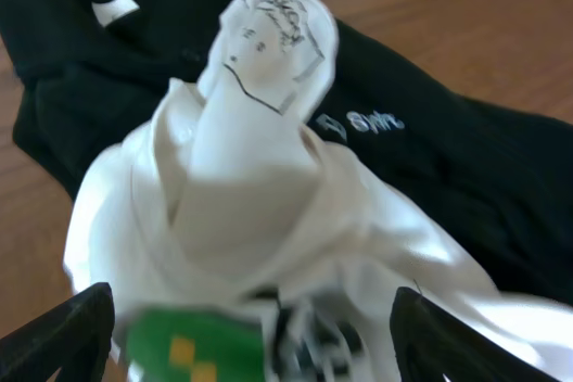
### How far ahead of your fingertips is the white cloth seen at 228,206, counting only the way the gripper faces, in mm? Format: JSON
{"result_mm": 36}

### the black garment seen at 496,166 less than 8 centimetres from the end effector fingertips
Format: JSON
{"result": false}

